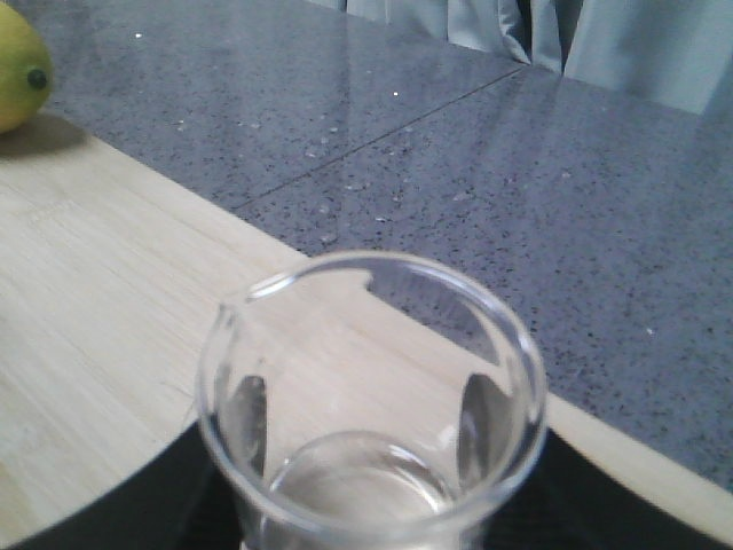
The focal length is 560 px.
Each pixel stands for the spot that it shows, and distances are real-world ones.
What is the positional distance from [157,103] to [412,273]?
0.299 metres

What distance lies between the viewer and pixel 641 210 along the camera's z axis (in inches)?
11.13

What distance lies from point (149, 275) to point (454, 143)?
202 mm

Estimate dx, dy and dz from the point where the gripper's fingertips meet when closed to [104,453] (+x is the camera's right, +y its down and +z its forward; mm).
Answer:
(-65, 14, 19)

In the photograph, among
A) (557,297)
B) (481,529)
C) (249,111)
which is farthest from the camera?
(249,111)

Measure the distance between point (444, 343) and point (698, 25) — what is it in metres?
0.370

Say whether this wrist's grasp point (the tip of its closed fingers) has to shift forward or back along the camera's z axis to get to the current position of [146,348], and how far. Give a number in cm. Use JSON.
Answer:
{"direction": "forward", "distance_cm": 4.7}

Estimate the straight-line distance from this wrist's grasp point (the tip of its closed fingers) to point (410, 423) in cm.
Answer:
1.5

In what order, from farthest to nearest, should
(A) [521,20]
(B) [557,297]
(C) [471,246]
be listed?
(A) [521,20], (C) [471,246], (B) [557,297]

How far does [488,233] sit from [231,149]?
14.6 centimetres

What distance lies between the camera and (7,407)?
145 millimetres

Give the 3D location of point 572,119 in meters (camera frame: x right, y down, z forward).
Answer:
(0.133, -0.095, 0.373)

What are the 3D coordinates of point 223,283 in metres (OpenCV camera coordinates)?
(-0.050, 0.007, 0.189)

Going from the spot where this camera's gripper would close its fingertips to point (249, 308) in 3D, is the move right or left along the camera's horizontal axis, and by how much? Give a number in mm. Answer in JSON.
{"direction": "left", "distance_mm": 21}

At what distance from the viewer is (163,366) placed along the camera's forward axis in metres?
0.159

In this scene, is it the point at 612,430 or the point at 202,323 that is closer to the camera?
the point at 612,430

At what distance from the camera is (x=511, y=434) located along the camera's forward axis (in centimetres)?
8.9

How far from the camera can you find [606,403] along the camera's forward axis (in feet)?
0.592

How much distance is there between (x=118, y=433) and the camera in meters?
0.141

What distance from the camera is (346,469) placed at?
12.3 centimetres

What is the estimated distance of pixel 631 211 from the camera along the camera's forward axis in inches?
11.06

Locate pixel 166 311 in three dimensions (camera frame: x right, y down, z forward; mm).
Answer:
(-64, 15, 177)

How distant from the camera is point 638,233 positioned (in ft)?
0.871

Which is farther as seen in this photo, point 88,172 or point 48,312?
point 88,172

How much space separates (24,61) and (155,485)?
0.723ft

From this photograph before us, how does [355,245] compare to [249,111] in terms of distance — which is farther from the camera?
[249,111]

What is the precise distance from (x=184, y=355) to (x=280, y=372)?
0.219 feet
